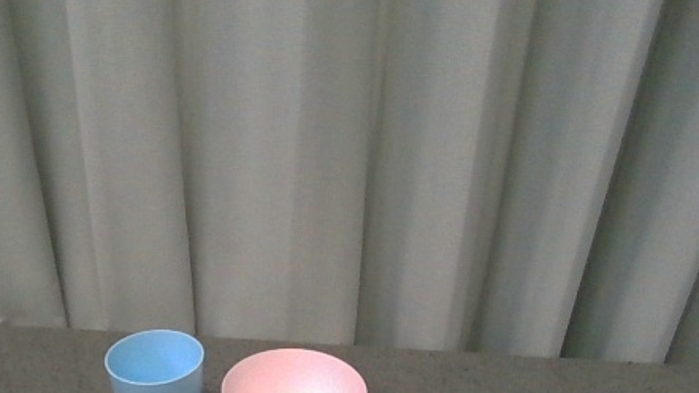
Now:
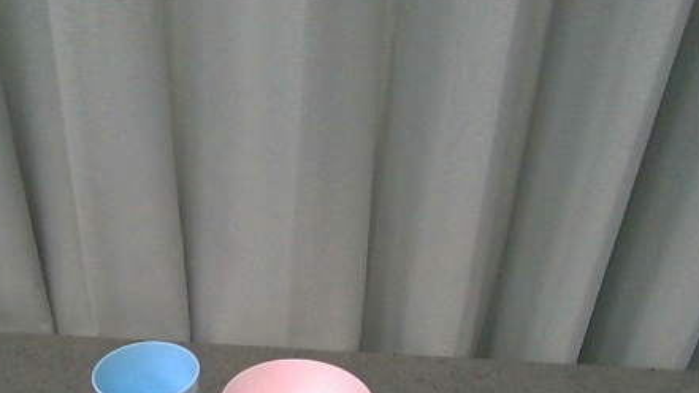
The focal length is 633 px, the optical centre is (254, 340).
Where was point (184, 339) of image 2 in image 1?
[190, 331]
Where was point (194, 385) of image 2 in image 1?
[198, 370]
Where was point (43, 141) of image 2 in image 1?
[60, 146]
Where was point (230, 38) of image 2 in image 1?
[234, 52]
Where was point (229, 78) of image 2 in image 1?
[232, 88]
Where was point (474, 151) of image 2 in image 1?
[459, 156]
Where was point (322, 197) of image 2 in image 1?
[319, 199]
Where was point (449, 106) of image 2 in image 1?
[436, 115]
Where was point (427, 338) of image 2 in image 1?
[417, 333]
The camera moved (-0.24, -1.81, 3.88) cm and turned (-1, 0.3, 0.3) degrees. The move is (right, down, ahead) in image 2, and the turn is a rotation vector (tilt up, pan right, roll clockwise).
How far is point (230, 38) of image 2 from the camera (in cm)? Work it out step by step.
Same point in image 1: (234, 52)
Lens distortion: small
Corrected for the turn = (234, 52) rotated by (1, -0.3, -0.3) degrees = (229, 39)
Shift in x = 229 − 230 = -1 px, too small to triangulate
Estimated depth ≈ 48.3 cm
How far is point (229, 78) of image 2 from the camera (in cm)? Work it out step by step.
Same point in image 1: (232, 88)
Lens distortion: small
Corrected for the turn = (232, 88) rotated by (1, -0.3, -0.3) degrees = (227, 75)
Shift in y = 75 − 78 = -3 px, too small to triangulate
Estimated depth ≈ 49.9 cm
